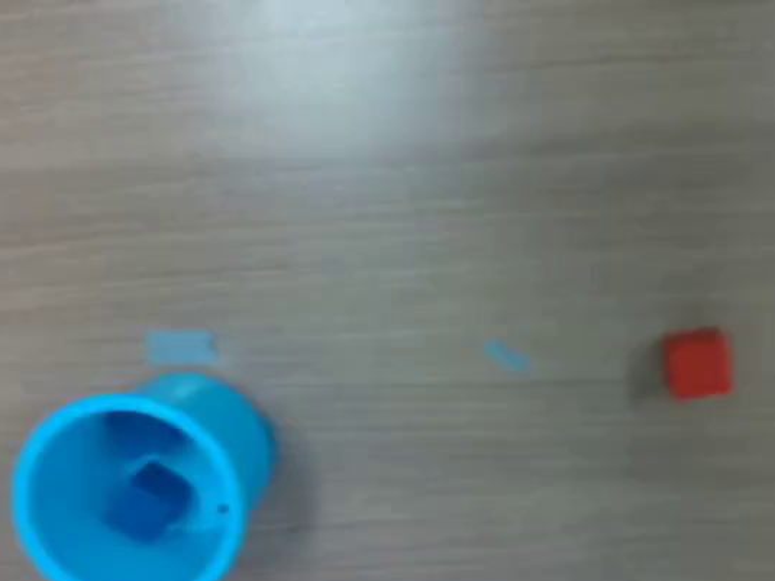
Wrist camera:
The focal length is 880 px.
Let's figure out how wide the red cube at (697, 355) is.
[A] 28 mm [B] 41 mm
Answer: A
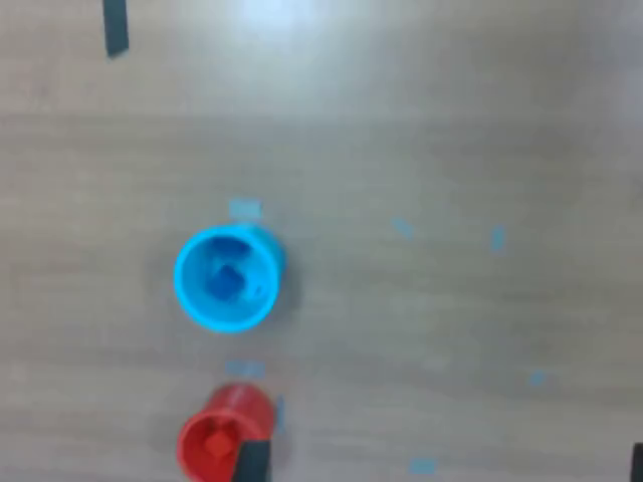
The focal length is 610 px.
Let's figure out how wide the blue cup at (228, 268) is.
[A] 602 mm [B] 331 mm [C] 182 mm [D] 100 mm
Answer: D
